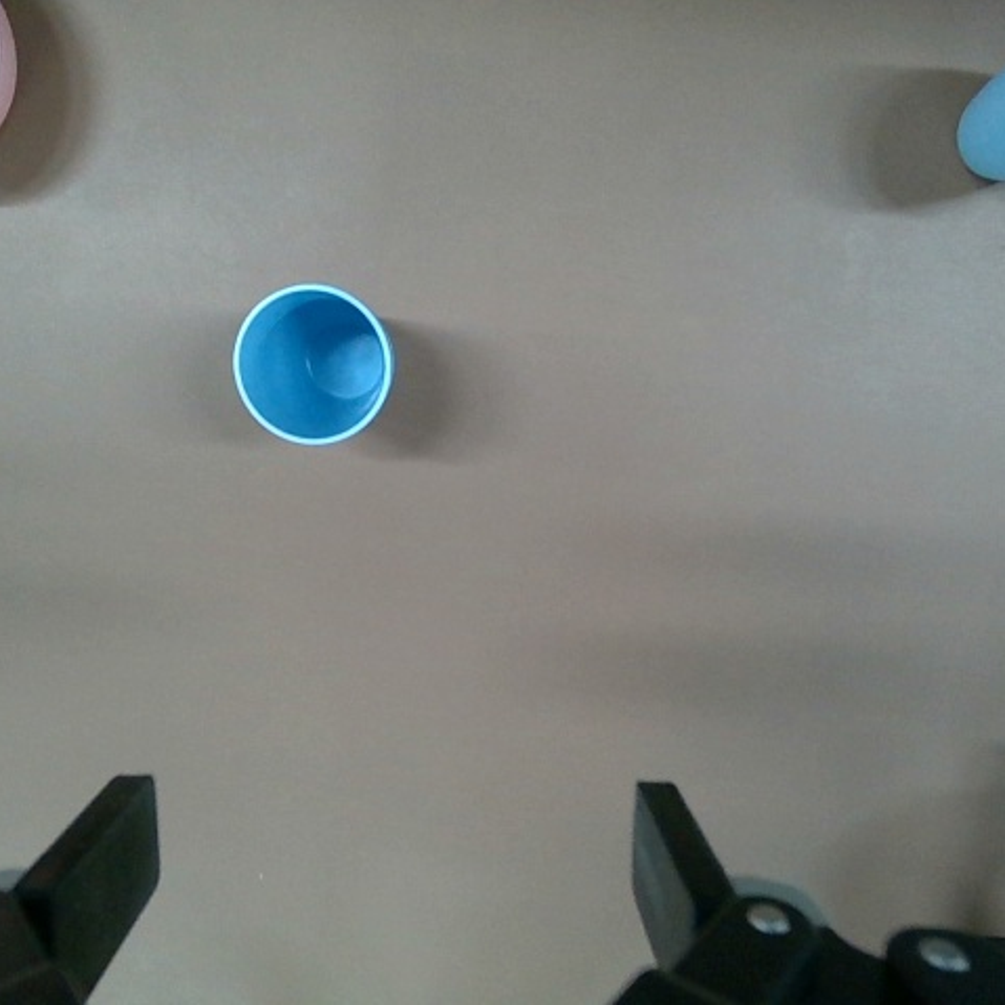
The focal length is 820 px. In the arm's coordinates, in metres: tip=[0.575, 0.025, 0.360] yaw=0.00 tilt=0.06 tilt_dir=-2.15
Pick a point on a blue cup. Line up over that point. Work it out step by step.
Blue cup: at (313, 364)
Going straight down, the gripper lands at: (454, 501)
Gap right in the picture ≈ -0.085 m
Gap up in the picture ≈ 0.089 m
Picture right, in the arm's axes = (cos(yaw), sin(yaw)) = (cos(0.00), sin(0.00)) = (1.000, 0.000)
Picture up, in the arm's axes = (-sin(yaw), cos(yaw)) = (0.000, 1.000)
Move = gap right · picture right + gap up · picture up = -0.085 · (1.000, 0.000) + 0.089 · (0.000, 1.000) = (-0.085, 0.089) m
Goal = tip + move = (0.575, 0.025) + (-0.085, 0.089) = (0.490, 0.114) m
Length of the move = √((-0.085)² + 0.089²) = 0.123 m
Lined up already (within 0.02 m)? 0.123 ≥ 0.02, so no
